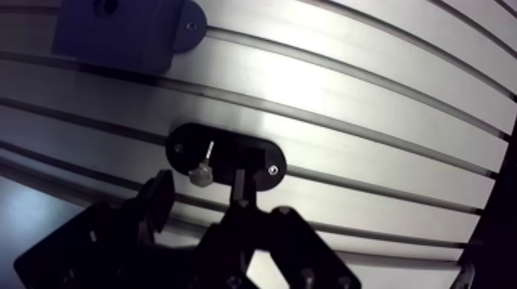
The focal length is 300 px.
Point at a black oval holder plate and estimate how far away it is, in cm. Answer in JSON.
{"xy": [245, 151], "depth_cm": 23.6}
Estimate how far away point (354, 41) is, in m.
0.231
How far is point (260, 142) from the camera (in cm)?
24.4
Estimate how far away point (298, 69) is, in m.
0.237
